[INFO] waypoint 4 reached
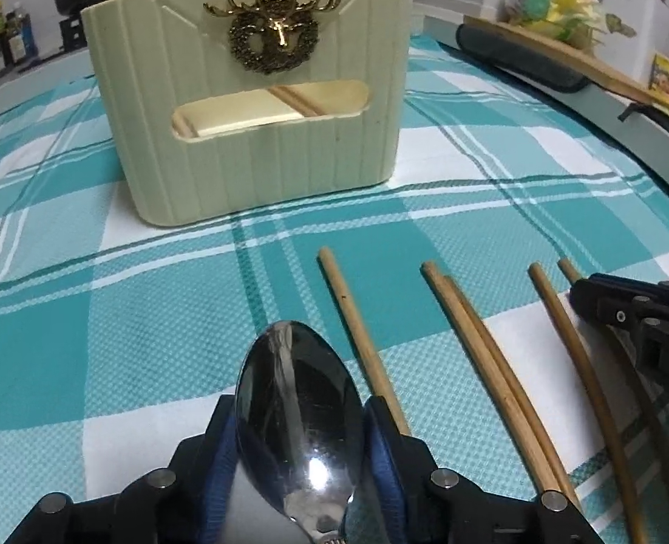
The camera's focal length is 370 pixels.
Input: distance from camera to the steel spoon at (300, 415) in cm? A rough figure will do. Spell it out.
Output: Ten centimetres
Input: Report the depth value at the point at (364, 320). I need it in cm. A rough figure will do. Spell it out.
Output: Fifteen centimetres
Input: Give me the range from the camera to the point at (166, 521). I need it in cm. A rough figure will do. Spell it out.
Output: Six centimetres
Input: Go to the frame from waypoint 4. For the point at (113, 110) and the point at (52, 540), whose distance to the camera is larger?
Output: The point at (113, 110)
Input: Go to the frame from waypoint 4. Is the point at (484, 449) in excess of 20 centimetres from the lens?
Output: No
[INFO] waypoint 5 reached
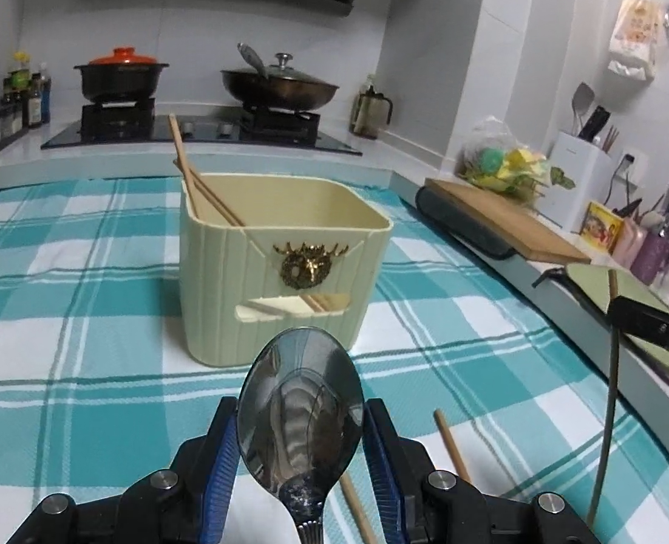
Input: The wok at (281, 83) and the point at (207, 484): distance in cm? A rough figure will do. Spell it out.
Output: Ninety centimetres
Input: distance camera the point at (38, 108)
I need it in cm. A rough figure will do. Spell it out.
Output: Seventy-seven centimetres
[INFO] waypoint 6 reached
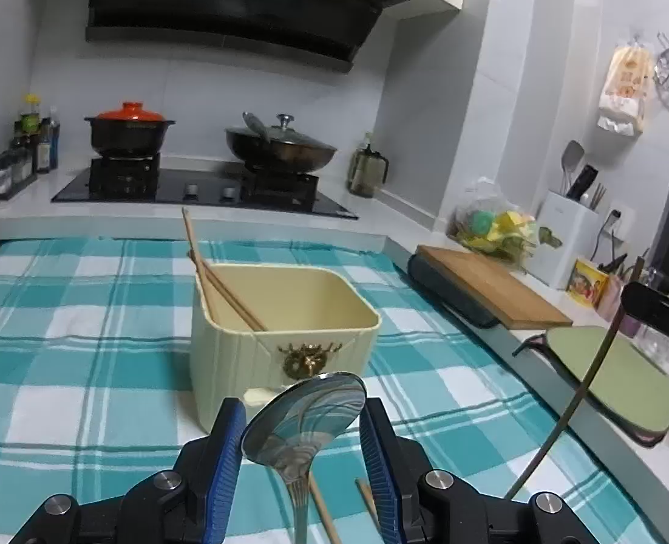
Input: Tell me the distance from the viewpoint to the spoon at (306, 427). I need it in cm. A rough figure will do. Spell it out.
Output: Ten centimetres
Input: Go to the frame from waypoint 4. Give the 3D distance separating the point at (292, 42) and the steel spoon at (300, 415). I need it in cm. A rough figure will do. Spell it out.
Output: Fifteen centimetres
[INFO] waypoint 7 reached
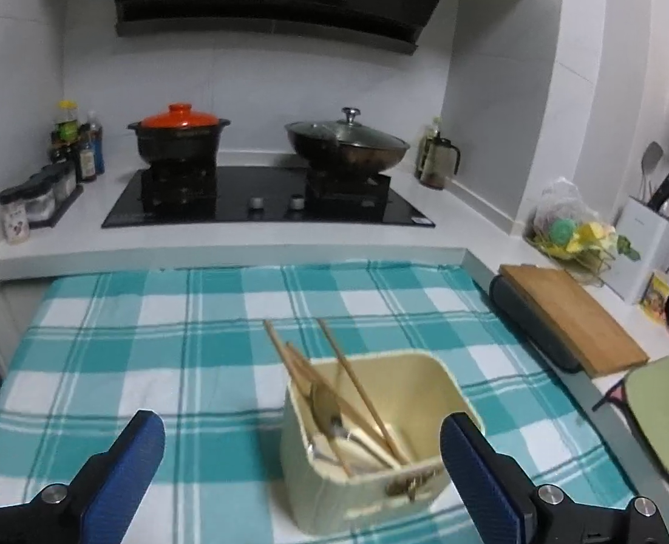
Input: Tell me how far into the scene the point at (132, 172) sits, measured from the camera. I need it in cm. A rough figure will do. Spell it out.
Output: Ninety-eight centimetres
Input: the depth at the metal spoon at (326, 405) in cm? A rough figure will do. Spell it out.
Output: Thirty centimetres
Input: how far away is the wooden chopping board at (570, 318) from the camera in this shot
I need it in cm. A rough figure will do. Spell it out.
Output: Fifty-nine centimetres
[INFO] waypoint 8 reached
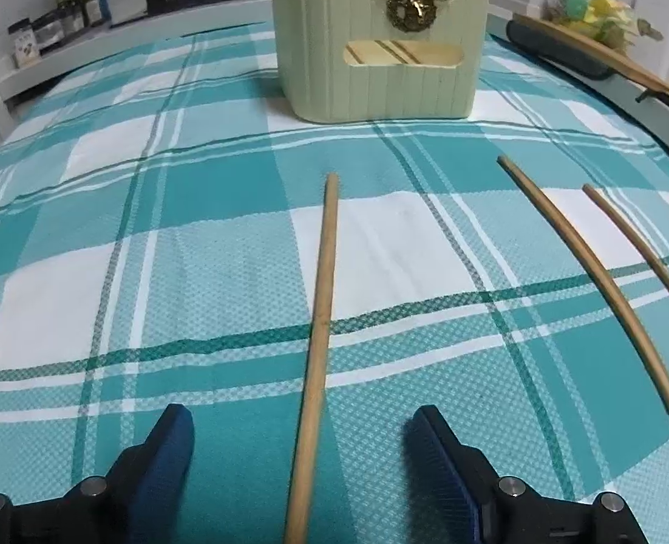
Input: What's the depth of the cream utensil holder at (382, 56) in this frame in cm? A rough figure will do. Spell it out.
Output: Twenty-five centimetres
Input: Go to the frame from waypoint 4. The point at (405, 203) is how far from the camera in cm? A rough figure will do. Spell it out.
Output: Twenty-one centimetres
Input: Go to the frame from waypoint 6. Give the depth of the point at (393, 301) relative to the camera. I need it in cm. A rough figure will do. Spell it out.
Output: Sixty-nine centimetres
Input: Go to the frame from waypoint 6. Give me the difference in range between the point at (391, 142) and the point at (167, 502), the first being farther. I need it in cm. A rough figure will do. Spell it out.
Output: One hundred twenty-three centimetres
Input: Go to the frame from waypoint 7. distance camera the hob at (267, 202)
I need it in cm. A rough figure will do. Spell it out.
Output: Eighty-five centimetres
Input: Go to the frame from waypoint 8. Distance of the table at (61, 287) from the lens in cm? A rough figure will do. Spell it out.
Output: Sixteen centimetres
